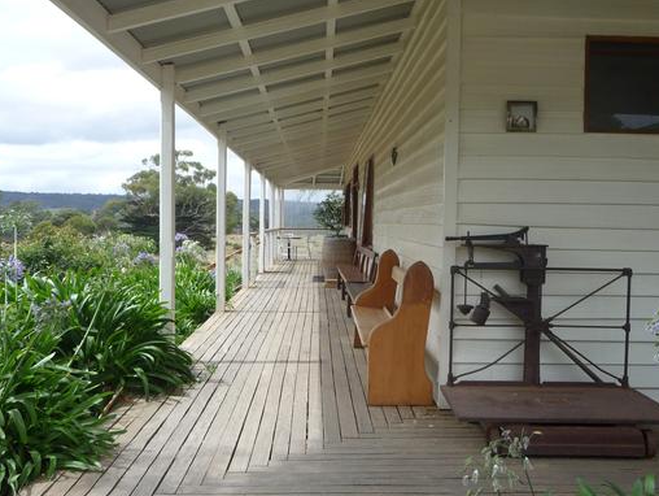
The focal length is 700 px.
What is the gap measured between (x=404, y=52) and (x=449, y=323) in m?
2.95

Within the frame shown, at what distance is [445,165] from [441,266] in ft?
2.03

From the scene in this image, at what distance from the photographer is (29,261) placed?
10108 mm

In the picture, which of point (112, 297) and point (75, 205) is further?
point (75, 205)

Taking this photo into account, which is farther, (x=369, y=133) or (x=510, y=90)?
(x=369, y=133)

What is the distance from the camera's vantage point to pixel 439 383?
4.31 meters

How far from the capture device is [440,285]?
4.33m

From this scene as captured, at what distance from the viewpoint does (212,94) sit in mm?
6301

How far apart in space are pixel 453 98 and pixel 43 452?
292 centimetres

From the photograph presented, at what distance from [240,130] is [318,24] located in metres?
4.10

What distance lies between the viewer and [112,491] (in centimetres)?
308

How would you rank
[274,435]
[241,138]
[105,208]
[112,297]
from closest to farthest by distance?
[274,435], [112,297], [241,138], [105,208]

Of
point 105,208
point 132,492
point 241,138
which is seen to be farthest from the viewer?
point 105,208

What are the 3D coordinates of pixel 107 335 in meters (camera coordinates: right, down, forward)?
(-1.53, 0.60, 4.81)

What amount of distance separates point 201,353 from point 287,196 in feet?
91.7

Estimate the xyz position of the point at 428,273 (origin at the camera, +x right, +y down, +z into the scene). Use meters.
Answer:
(0.62, 0.16, 4.34)

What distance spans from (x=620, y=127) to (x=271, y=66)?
3.03m

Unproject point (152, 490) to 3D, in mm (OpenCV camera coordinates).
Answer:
(-789, 1078, 3108)

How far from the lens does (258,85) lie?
6205 millimetres

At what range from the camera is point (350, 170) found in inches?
606

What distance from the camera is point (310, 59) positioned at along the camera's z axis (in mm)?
6220

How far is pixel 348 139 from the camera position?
40.8 ft

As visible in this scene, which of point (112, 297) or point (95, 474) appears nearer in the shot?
point (95, 474)
